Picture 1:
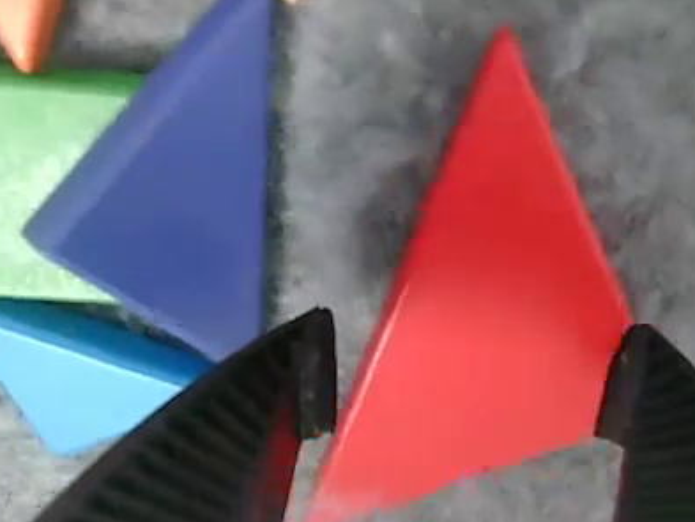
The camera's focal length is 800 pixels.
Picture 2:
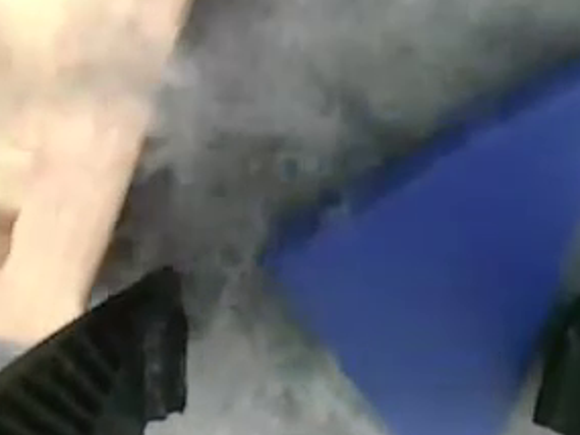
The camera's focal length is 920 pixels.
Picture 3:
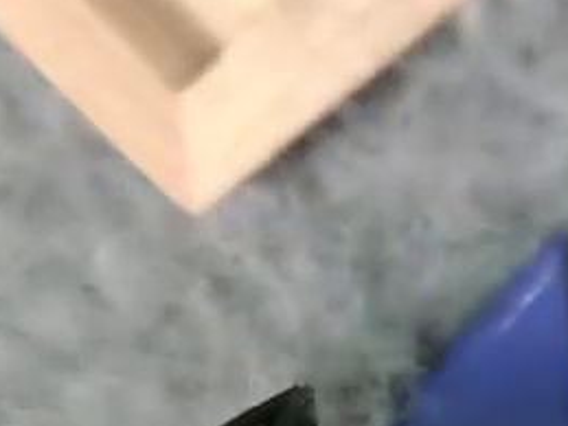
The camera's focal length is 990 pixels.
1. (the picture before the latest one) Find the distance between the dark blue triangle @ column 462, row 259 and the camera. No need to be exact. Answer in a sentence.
The range from the camera to the dark blue triangle @ column 462, row 259 is 11 cm.
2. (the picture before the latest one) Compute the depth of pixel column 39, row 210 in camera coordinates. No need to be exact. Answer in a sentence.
Relative to the camera, pixel column 39, row 210 sits at a depth of 10 cm.
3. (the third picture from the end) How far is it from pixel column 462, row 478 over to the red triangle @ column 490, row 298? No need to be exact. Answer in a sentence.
Pixel column 462, row 478 and the red triangle @ column 490, row 298 sit about 4 cm from each other.
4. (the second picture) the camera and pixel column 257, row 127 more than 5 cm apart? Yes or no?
Yes.
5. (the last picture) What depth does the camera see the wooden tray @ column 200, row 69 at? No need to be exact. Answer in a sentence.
Along the camera's viewing axis, the wooden tray @ column 200, row 69 is 10 cm out.
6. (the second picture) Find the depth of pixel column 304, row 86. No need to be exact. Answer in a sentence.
Measured from the camera, pixel column 304, row 86 is 10 cm away.
